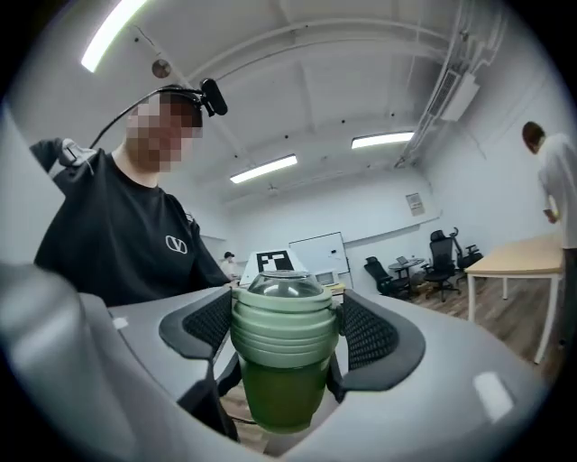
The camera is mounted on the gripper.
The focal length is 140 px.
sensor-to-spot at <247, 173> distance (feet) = 8
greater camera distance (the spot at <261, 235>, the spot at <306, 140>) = spot at <261, 235>
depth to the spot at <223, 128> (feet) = 6
